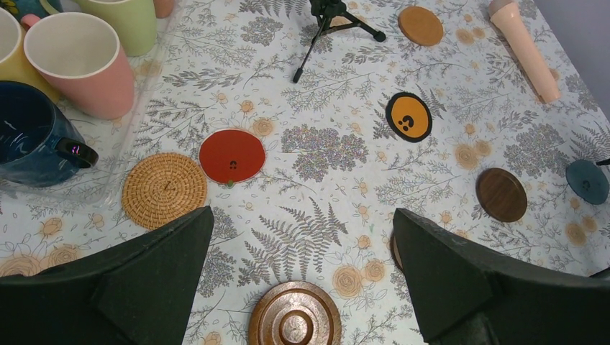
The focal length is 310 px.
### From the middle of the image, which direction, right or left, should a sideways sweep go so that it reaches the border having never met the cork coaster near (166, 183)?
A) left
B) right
B

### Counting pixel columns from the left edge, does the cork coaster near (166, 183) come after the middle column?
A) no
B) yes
A

